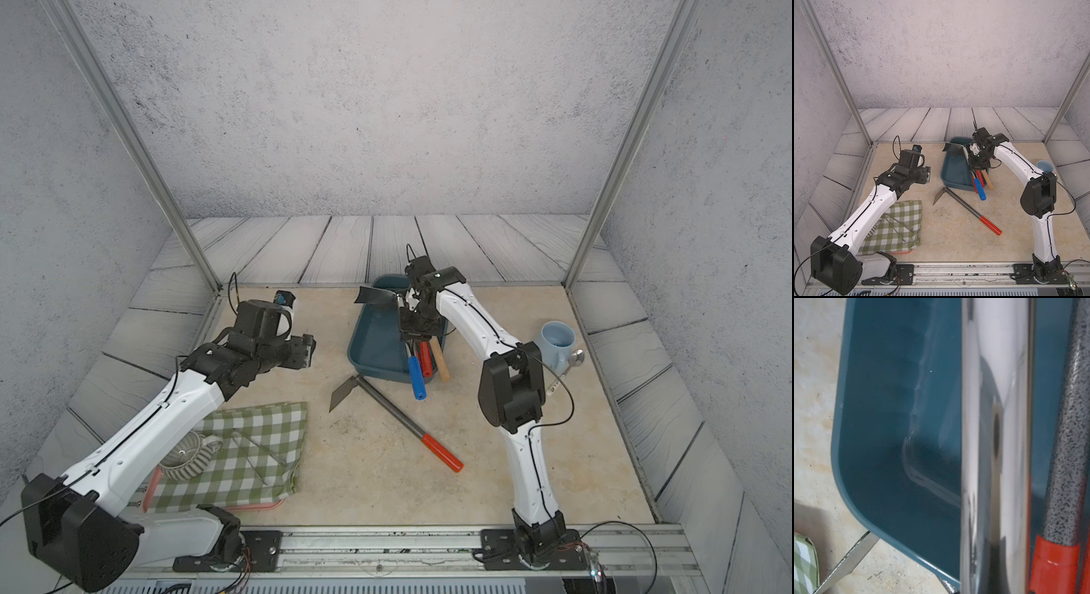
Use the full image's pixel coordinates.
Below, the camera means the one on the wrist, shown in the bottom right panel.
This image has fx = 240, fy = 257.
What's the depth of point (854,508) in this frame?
19.6 cm

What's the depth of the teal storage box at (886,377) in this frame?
19.5 cm

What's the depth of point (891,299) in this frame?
17.4 cm

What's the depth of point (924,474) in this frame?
24.2 cm

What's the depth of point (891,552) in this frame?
30.9 cm

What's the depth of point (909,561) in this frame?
29.7 cm

